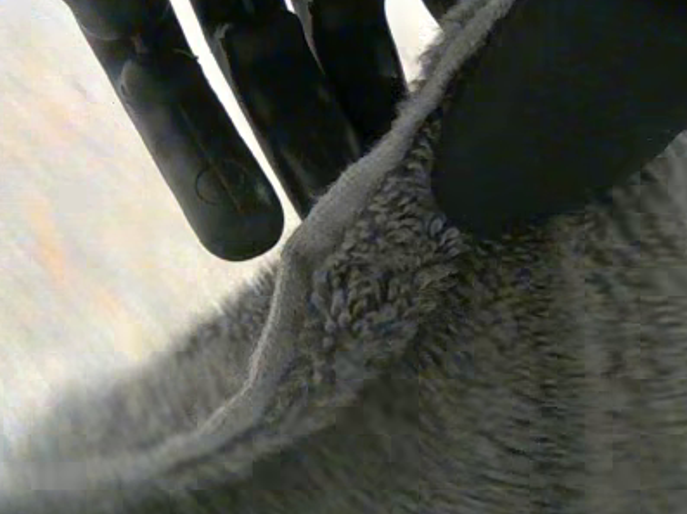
Prompt: Distance between the point at (78, 296) and the point at (113, 350) please
(in cm) Number only.
Response: 6.2

Prompt: Distance between the point at (49, 127) and the point at (127, 340) please
(in cm) Number only.
Response: 23.1

Prompt: Distance between the point at (19, 405) and the point at (134, 173) please
(in cm) Number only.
Response: 23.7

